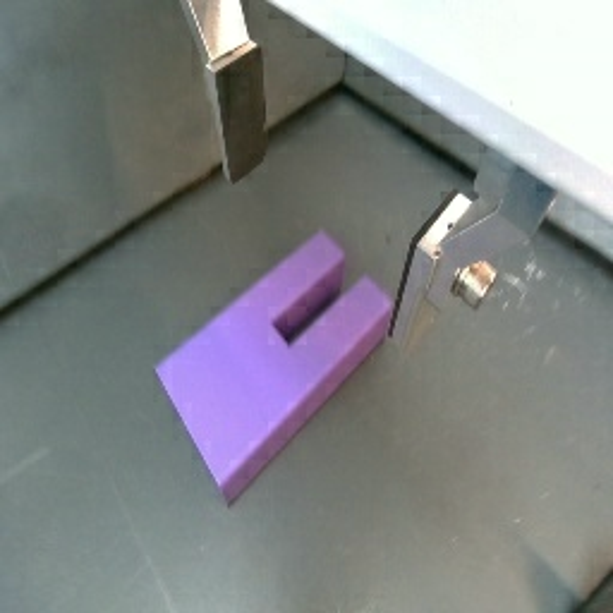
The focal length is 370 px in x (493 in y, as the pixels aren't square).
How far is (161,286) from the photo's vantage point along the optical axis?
0.694ft

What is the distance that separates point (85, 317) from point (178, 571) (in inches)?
4.55

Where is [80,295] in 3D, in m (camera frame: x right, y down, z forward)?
(-0.123, -0.005, 0.208)

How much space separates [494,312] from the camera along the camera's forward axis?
0.668 ft

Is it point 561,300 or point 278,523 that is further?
point 561,300

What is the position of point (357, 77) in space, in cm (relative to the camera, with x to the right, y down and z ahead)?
(4.7, -13.7, 29.7)

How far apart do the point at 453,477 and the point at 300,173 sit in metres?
0.17

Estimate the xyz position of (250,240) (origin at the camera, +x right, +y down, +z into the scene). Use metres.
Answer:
(-0.030, -0.030, 0.229)

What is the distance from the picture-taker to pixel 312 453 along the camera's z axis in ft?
0.55

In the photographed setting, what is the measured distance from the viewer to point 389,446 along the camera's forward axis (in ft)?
0.55

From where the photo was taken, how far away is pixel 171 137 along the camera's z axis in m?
0.23

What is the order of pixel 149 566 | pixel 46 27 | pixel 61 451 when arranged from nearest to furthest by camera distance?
pixel 149 566
pixel 61 451
pixel 46 27

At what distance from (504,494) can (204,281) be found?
0.17m

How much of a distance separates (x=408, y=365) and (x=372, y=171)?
0.12 metres

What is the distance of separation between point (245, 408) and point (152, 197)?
13.2 cm

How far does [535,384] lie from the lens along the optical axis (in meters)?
0.18

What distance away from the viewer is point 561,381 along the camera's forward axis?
183mm

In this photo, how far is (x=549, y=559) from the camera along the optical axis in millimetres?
146

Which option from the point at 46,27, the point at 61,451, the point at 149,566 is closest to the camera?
the point at 149,566

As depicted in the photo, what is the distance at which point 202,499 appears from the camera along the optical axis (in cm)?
15.7

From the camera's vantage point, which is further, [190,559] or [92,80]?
[92,80]

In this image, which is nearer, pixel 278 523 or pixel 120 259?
pixel 278 523

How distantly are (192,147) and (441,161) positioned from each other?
6.82 inches
